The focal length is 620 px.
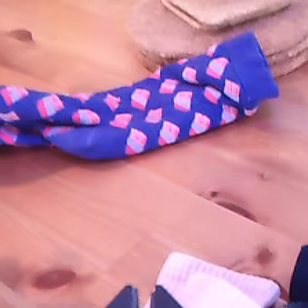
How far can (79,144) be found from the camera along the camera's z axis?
48.0cm

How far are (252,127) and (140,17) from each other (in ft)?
0.615

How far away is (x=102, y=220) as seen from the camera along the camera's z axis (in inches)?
17.15

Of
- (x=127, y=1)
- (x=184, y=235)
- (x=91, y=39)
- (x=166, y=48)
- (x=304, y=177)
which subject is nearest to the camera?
(x=184, y=235)

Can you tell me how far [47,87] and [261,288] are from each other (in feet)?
1.045

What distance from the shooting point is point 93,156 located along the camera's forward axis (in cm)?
48.3

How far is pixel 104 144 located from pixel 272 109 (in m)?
0.149

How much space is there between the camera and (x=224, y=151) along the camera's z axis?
488mm

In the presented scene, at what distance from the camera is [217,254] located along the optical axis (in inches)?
15.73

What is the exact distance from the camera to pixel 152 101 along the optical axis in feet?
1.699

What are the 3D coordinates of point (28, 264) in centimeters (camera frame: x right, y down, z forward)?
(-8.3, 7.3, 40.7)

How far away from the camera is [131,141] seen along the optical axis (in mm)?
487

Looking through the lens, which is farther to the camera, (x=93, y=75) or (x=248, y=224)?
(x=93, y=75)

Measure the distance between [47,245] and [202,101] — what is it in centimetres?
17.6

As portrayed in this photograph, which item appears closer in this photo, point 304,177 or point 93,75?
point 304,177

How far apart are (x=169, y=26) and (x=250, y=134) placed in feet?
0.512

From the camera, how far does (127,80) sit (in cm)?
58.8

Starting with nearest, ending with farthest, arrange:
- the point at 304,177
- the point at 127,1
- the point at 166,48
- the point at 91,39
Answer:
the point at 304,177
the point at 166,48
the point at 91,39
the point at 127,1

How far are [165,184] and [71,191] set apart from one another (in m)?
0.070

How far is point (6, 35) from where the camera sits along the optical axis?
2.268 ft

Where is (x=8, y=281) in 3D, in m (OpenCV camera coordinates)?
(-0.093, 0.082, 0.396)

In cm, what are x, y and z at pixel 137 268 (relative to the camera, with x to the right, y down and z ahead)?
(-1.1, 7.3, 39.6)

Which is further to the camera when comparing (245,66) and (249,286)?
(245,66)
